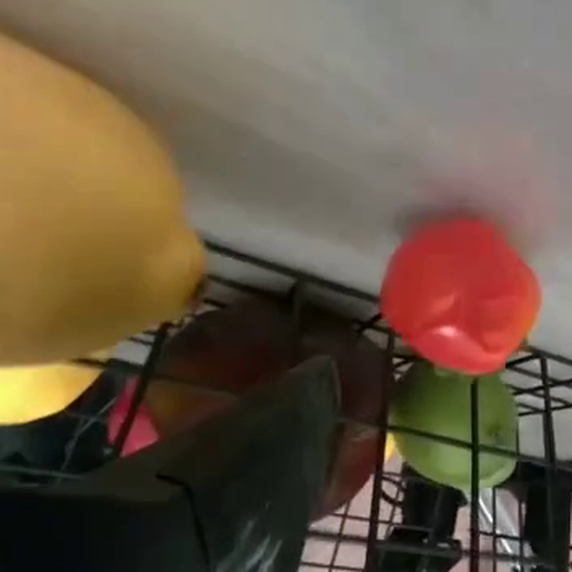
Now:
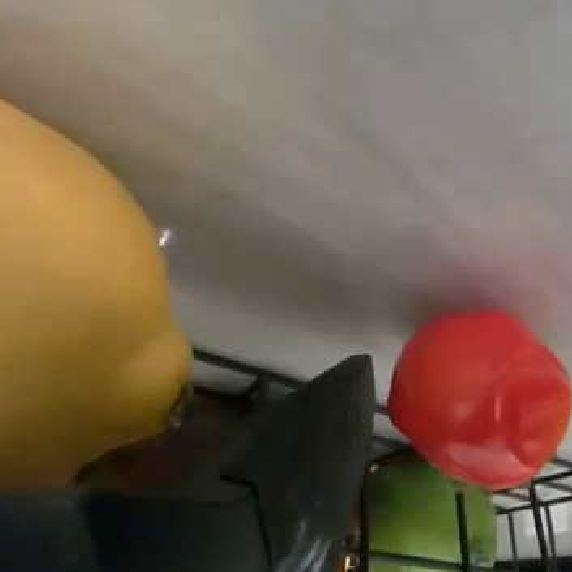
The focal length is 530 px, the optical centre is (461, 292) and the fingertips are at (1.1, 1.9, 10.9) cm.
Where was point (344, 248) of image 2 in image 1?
[342, 169]
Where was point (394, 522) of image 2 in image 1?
[420, 408]
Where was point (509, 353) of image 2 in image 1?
[479, 270]
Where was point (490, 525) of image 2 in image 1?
[510, 416]
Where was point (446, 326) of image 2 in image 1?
[426, 241]
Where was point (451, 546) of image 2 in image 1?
[465, 428]
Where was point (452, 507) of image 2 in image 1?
[467, 396]
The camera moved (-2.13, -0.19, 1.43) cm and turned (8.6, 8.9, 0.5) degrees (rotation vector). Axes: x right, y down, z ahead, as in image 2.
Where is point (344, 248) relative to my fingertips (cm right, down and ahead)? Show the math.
In image 1: (342, 169)
Lens distortion: small
With the camera's turn undone = (342, 169) rotated by (-8.6, -8.9, -0.5) degrees = (255, 248)
Disparity in x = 255 - 344 = -89 px
Pixels from centre = 255 - 461 = -206 px
Depth = (focal length * move right - pixels from centre * move ahead) / disparity = (530 * (-2.13) - (-206) * 1.43) / (-89) = (-1128.9 - (-294.58)) / (-89) = -834.32 / (-89) = 9.4 cm
Right of the camera = (x - centre x) * depth / focal length = (344 - 461) * 9.4 / 530 = -2.1 cm
Down from the camera = (y - centre y) * depth / focal length = (248 - 292) * 9.4 / 530 = -0.8 cm
Offset = (right, down, depth) - fingertips = (-2.1, -0.8, 9.4) - (1.1, 1.9, 10.9) = (-3.2, -2.7, -1.5) cm
Between the fingers? no
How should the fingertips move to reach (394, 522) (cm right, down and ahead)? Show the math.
In image 1: (420, 408)
Lens distortion: small
With the camera's turn undone = (420, 408) rotated by (-8.6, -8.9, -0.5) degrees = (333, 500)
Disparity in x = 333 - 394 = -61 px
Pixels from centre = 333 - 461 = -128 px
Depth = (focal length * move right - pixels from centre * move ahead) / disparity = (530 * (-2.13) - (-128) * 1.43) / (-61) = (-1128.9 - (-183.04)) / (-61) = -945.86 / (-61) = 15.5 cm
Right of the camera = (x - centre x) * depth / focal length = (394 - 461) * 15.5 / 530 = -2.0 cm
Down from the camera = (y - centre y) * depth / focal length = (522 - 292) * 15.5 / 530 = 6.7 cm
Offset = (right, down, depth) - fingertips = (-2.0, 6.7, 15.5) - (1.1, 1.9, 10.9) = (-3.1, 4.8, 4.6) cm
Between the fingers? no
